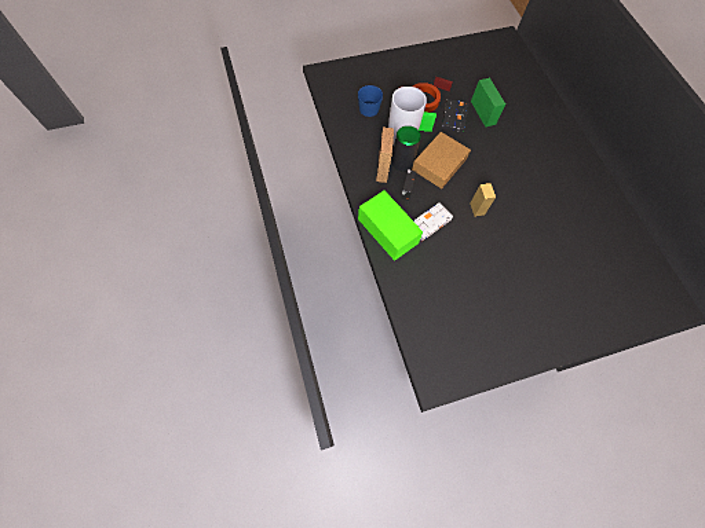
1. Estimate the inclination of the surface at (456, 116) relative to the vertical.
90°
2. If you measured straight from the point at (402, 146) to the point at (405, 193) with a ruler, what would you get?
12 cm
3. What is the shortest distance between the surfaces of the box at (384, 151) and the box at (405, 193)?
5 cm
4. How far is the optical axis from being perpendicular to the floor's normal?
66°
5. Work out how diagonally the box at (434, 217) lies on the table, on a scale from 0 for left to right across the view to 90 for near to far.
38°
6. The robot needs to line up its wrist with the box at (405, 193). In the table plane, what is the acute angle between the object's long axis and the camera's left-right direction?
75°
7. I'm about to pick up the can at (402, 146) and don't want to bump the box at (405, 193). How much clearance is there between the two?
2 cm
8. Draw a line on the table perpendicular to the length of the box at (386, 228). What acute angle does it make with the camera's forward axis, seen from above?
52°
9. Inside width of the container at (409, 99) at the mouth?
8 cm
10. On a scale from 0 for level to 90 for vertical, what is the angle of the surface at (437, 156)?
0°
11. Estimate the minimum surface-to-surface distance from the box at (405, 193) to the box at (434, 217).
6 cm
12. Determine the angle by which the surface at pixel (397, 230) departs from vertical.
90°
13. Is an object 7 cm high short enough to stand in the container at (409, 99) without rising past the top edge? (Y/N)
Y
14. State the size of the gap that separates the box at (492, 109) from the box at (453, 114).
2 cm
